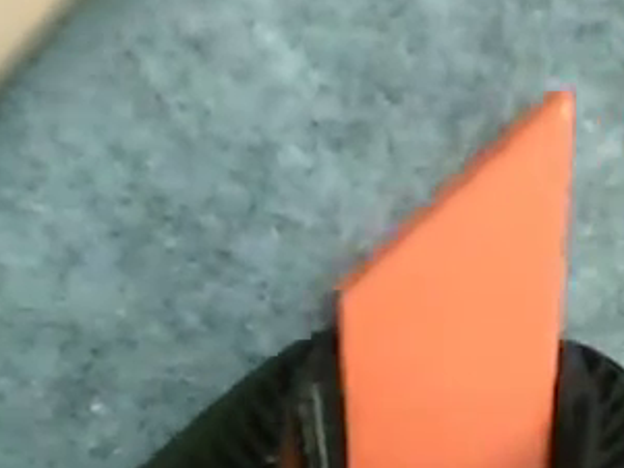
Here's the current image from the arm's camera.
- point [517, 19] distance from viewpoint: 10.1 centimeters
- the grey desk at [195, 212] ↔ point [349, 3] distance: 3.1 centimeters
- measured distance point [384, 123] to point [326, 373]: 3.0 centimeters
